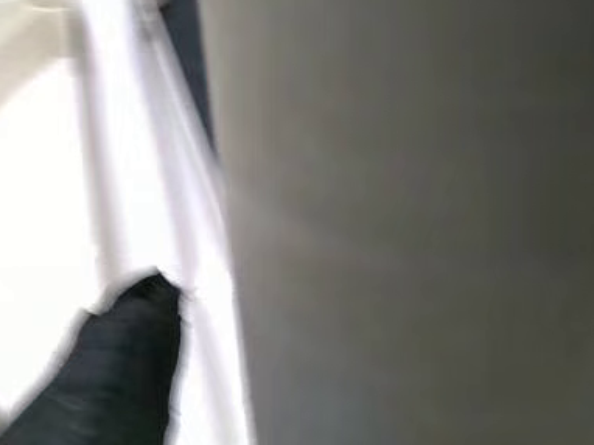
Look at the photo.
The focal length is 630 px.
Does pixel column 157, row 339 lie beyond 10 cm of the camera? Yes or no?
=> no
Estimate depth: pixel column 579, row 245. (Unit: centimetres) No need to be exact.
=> 4 cm
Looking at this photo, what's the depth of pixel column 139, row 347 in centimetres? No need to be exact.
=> 8 cm
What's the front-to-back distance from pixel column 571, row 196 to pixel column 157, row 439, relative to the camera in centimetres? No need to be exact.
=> 3 cm
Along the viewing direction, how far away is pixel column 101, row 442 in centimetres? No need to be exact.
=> 6 cm
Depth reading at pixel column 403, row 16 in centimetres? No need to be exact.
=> 6 cm
